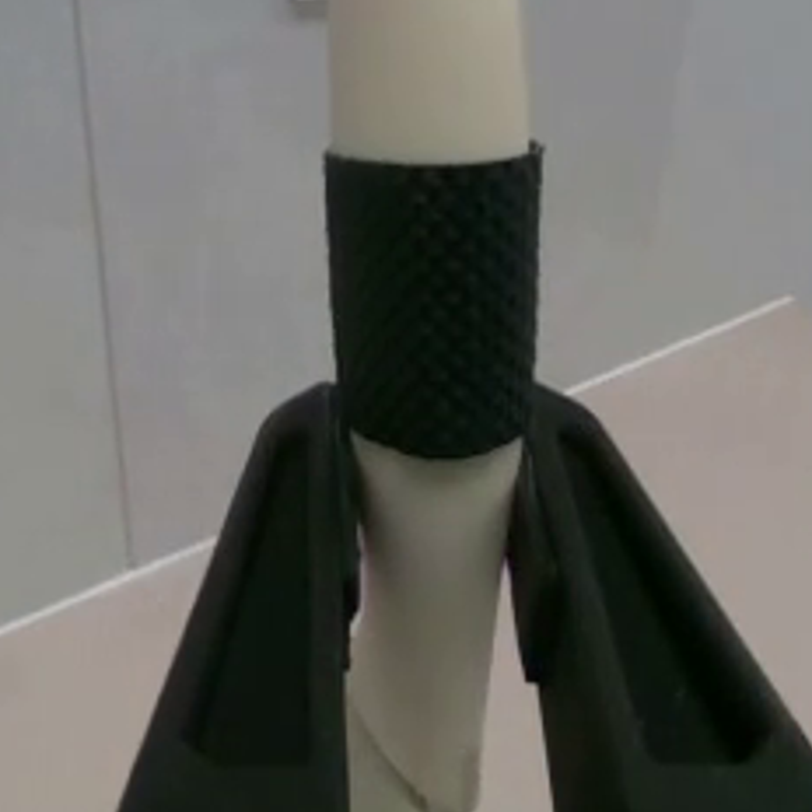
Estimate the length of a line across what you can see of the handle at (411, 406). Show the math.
True span ≈ 1.7 cm
Opposite edges: (341, 406), (530, 406)
Span in pixels = 530 - 341 = 189 px
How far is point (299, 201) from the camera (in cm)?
47.4
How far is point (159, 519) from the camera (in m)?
0.508
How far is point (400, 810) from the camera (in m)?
0.122
